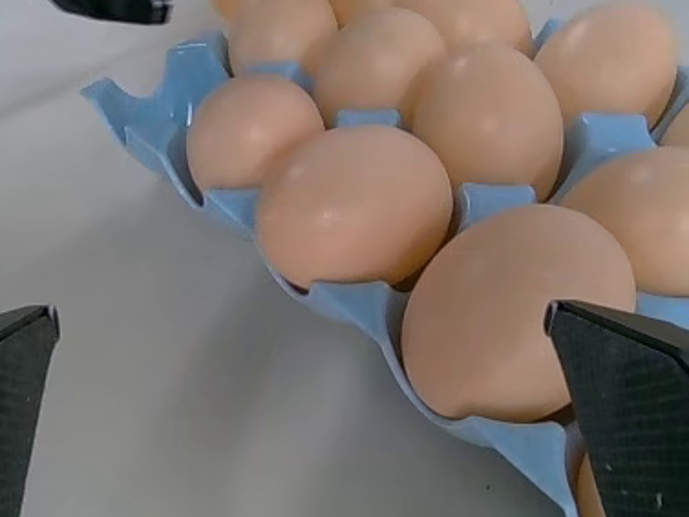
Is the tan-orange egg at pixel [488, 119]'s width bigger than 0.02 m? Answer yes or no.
Yes.
